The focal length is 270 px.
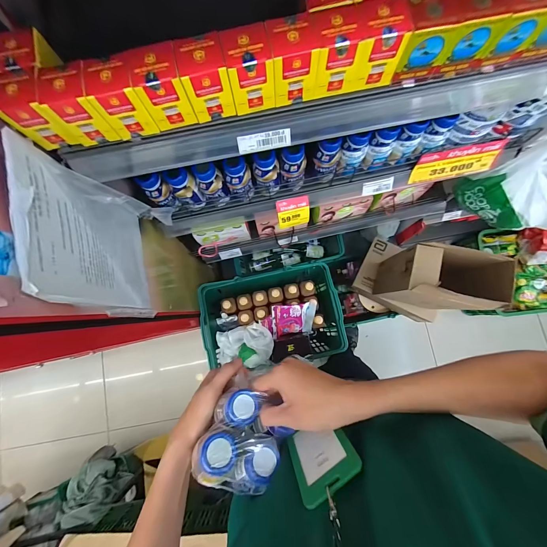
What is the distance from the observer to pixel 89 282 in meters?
0.392

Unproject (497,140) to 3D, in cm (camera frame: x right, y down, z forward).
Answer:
(51.5, -30.7, 62.0)

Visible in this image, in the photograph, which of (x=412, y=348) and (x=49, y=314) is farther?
(x=412, y=348)

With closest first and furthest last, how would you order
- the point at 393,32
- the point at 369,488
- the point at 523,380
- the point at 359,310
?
the point at 369,488 < the point at 523,380 < the point at 393,32 < the point at 359,310

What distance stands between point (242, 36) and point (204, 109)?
91 mm

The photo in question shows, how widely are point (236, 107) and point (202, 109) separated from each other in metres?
0.046

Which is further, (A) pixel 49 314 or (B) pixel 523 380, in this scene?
(A) pixel 49 314

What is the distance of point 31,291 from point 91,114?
0.220 metres

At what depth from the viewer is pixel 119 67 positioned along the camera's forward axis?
309mm

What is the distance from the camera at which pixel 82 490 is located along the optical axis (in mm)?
1105

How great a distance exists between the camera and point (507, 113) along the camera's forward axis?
56.0 cm

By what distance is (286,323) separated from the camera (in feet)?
3.074

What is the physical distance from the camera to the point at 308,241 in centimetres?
131.0

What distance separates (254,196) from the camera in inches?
25.50

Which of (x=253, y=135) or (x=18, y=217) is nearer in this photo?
(x=18, y=217)

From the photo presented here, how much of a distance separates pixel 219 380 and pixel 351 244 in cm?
110.3

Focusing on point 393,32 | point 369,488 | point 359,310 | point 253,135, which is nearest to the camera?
point 369,488

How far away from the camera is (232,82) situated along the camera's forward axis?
1.066 feet

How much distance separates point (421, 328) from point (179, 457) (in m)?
1.416

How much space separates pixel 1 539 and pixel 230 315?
4.234ft

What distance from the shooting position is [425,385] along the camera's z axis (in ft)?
0.981

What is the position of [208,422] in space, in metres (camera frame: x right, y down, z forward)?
(-0.091, 0.209, 0.379)

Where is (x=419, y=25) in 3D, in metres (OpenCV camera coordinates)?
(0.165, -0.280, 0.305)
